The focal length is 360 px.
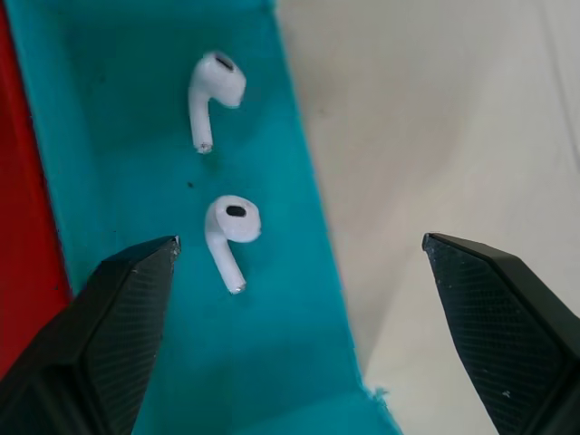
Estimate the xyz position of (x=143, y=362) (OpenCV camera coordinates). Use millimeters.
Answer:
(-29, 30, 73)

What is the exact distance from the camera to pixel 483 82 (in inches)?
6.65

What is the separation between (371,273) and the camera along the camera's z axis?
154 mm

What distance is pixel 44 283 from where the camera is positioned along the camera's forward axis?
0.310 ft

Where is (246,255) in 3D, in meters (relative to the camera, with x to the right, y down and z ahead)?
(-0.015, 0.015, 0.140)

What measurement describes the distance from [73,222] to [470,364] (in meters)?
0.100

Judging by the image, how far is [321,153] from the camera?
153mm

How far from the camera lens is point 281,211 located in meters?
0.145

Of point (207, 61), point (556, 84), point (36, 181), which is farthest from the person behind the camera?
point (556, 84)

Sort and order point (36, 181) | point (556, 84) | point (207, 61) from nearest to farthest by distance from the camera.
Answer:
point (36, 181) → point (207, 61) → point (556, 84)

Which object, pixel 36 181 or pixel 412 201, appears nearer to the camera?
pixel 36 181

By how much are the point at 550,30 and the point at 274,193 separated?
16.3 cm

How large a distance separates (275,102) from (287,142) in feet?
0.056

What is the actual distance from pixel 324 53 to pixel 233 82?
0.156 feet

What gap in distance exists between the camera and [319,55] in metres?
0.154

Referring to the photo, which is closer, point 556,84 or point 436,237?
point 436,237

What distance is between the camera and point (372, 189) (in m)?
0.157

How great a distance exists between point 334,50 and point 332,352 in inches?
5.07

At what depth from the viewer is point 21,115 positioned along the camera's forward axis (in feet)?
0.292

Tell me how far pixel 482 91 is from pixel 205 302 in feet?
0.517

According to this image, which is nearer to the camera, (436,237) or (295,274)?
(436,237)

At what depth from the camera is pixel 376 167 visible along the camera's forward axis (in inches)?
6.20

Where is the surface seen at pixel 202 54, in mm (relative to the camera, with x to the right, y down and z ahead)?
(-32, -63, 139)
